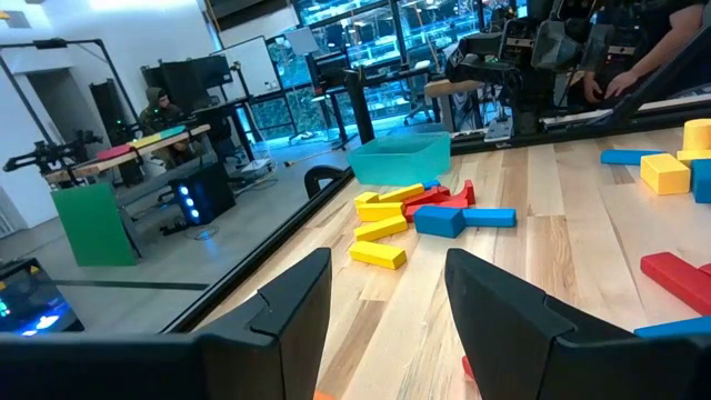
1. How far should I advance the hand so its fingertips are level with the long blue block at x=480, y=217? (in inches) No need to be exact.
approx. 13 inches
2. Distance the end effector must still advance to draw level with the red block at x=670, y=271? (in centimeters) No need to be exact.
approx. 16 centimeters
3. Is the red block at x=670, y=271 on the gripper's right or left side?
right
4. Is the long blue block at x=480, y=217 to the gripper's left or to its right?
right
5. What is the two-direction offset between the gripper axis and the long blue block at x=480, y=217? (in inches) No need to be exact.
right: 6 inches, down: 5 inches
